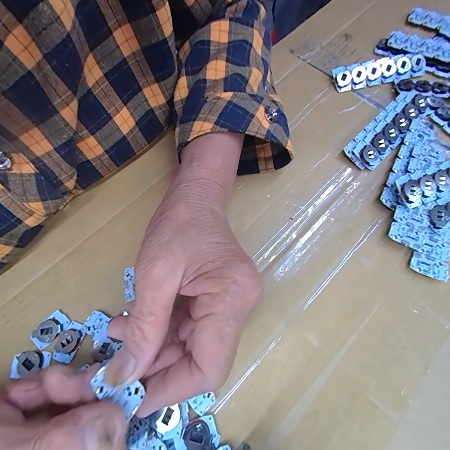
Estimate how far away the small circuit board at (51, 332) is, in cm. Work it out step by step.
Edges: (64, 313), (34, 345)
Real span ≈ 3.6 cm
Apparent span = √((64 - 34)² + (345 - 313)²) = 44 px
Focal length ≈ 240 px
Distance = focal length · real span / apparent span = 240 · 3.6 / 44 = 19.6 cm
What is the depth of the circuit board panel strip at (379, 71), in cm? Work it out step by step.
Edges: (333, 80), (426, 63)
Real span ≈ 11.0 cm
Apparent span = √((426 - 333)² + (80 - 63)²) = 95 px
Distance = focal length · real span / apparent span = 240 · 11.0 / 95 = 27.8 cm
